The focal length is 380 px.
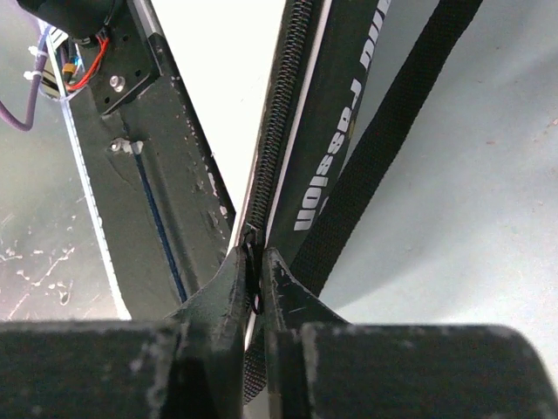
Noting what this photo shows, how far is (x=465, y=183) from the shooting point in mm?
213

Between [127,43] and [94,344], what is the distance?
1.146 ft

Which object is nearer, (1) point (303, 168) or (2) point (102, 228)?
(1) point (303, 168)

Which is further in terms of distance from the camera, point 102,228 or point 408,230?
point 102,228

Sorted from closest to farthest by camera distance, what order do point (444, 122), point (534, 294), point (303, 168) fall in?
point (303, 168), point (534, 294), point (444, 122)

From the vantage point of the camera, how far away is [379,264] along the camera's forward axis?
0.228m

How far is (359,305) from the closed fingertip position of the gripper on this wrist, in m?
0.108

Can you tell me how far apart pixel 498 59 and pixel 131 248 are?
0.286 meters

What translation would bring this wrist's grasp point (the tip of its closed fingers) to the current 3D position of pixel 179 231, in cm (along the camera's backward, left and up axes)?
(-14.0, 6.8, 0.1)

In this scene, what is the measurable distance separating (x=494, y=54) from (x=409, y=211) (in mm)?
98

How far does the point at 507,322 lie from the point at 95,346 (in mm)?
219

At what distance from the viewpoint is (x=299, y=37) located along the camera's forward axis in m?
0.124

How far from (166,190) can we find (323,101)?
0.190 metres

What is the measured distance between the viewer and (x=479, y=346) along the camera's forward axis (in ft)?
0.112

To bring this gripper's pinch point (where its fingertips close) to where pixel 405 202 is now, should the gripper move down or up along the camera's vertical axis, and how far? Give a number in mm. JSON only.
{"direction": "up", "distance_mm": 22}

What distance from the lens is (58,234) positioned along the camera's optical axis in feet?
1.139

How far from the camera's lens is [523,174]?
202 millimetres

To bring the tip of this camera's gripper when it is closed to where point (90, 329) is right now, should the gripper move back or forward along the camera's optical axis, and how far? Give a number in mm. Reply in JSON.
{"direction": "back", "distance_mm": 116}

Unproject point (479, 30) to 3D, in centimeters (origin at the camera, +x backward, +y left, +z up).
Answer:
(-21.7, -11.3, 10.1)

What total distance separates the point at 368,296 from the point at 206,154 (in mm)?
158

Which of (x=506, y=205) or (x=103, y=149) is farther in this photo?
(x=103, y=149)

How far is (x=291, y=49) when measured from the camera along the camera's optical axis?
0.126 m

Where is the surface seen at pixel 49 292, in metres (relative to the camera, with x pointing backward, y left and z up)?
(-0.345, 0.221, -0.080)

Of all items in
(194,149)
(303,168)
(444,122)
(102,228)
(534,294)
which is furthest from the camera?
(102,228)

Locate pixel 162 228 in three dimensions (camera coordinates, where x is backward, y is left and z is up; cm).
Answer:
(-29.5, 9.3, -1.5)

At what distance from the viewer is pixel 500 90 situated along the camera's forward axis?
0.210 meters

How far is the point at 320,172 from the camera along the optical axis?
15.9 centimetres
